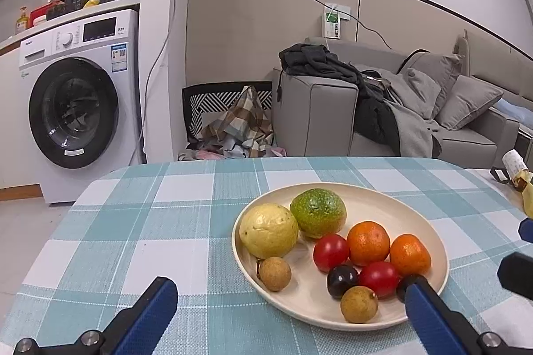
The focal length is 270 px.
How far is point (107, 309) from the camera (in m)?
0.212
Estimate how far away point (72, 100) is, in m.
1.111
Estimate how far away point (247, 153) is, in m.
1.726
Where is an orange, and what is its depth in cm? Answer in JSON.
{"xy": [368, 241], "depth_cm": 27.5}
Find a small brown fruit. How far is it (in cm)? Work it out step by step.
Position in the image: (274, 272)
Opposite edges: (265, 260), (285, 287)
Apparent size = sqrt((285 - 265)^2 + (287 - 260)^2) = 34 px
Physical size: about 3.2 cm
Depth = focal length * physical size / apparent size = 270 * 3.2 / 34 = 25.4 cm
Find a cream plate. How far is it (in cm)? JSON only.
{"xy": [307, 300], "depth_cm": 25.2}
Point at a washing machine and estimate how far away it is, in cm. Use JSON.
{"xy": [79, 69], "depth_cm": 94.0}
